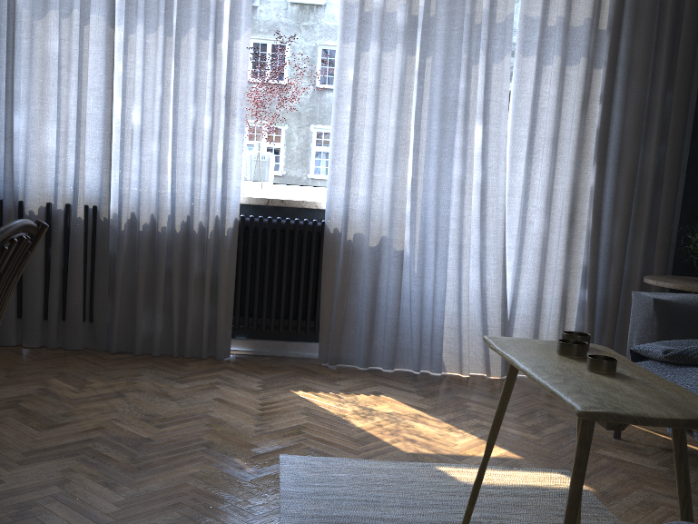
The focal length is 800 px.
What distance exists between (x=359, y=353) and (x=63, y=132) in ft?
6.08

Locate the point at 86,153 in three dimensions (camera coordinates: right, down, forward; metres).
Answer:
(-1.31, -0.54, 3.98)

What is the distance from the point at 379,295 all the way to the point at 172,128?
133cm

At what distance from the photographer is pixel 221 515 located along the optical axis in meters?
2.18

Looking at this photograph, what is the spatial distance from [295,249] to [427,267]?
679mm

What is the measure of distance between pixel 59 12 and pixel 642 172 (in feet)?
9.84

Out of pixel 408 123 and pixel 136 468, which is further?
pixel 408 123

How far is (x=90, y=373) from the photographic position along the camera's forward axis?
3.60 m

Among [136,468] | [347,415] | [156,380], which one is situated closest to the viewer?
[136,468]

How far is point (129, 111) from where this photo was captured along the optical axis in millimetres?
3907

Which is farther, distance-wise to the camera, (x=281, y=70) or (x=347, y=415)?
(x=281, y=70)

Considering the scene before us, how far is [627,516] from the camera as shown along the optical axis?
7.97 feet

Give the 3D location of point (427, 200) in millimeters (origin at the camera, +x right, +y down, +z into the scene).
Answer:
(392, -310, 4107)

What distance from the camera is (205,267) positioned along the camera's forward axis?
401 cm

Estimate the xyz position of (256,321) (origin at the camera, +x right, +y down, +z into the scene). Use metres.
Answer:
(-0.48, 0.30, 4.13)

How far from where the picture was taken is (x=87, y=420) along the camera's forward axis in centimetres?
292

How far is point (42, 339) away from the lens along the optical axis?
4.04 m

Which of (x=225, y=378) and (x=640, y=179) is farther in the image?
(x=640, y=179)

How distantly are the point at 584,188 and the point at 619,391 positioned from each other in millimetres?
2659

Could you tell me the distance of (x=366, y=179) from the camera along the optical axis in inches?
161

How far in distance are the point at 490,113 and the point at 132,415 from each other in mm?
2260

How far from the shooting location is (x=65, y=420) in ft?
9.46

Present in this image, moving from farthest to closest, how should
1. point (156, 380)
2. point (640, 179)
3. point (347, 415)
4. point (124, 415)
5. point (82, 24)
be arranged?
point (640, 179) > point (82, 24) > point (156, 380) > point (347, 415) > point (124, 415)
